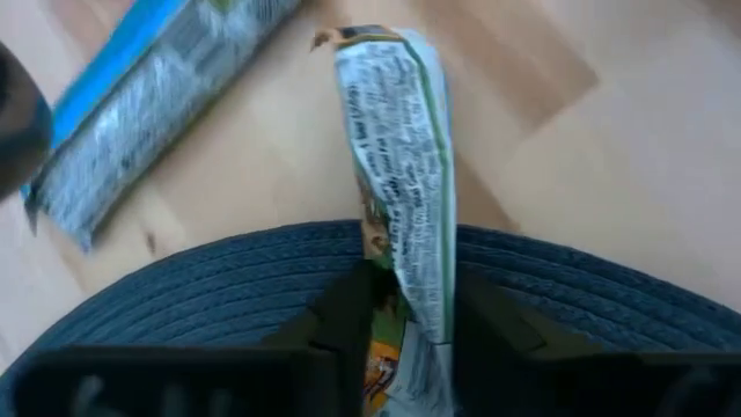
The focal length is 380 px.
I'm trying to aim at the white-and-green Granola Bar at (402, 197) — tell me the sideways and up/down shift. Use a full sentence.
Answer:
The horizontal and vertical correction to target the white-and-green Granola Bar at (402, 197) is 0.004m left and 0.029m up.
